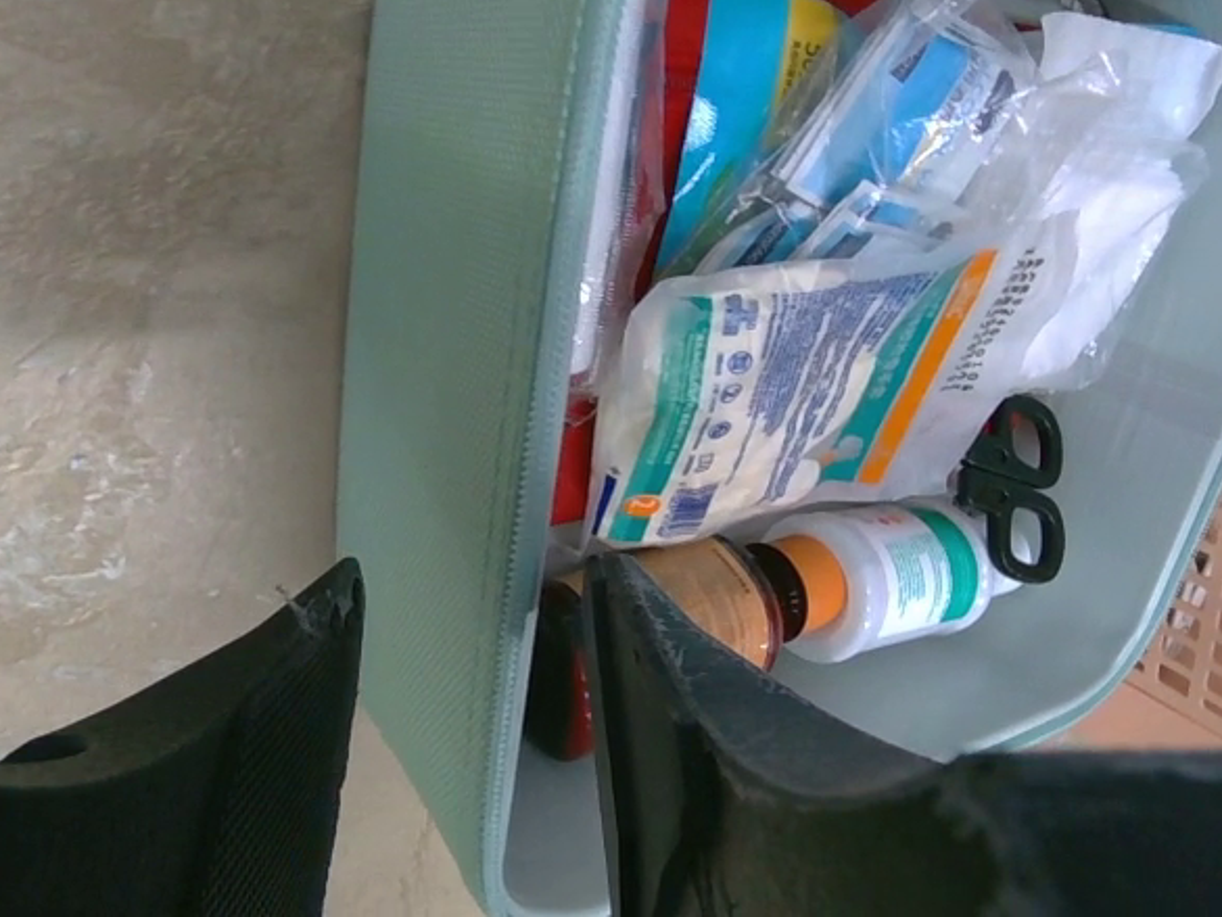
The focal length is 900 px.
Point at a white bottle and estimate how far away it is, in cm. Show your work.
Location: (897, 571)
Opposite edges: (880, 505), (907, 640)
Apparent size = sqrt((907 - 880)^2 + (640 - 505)^2) = 138 px
True size ≈ 4.1 cm
Distance from the camera = focal length * true size / apparent size = 900 * 4.1 / 138 = 26.7 cm
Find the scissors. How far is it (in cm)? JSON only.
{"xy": [1001, 483], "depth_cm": 28.9}
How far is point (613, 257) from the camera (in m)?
0.184
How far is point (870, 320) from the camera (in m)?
0.208
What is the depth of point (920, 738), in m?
0.268
